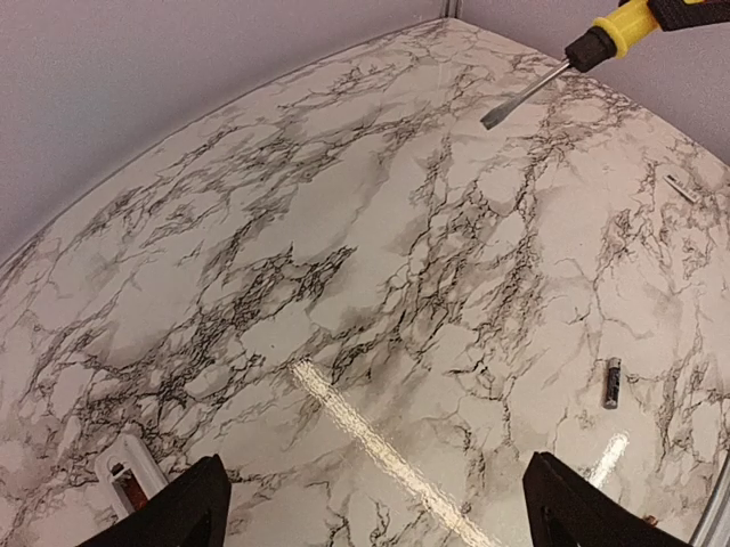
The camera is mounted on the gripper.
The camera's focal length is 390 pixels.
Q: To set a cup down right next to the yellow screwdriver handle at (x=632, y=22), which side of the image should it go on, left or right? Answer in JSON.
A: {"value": "right"}
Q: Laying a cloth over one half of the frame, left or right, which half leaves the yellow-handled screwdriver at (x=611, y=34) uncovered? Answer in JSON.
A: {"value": "left"}
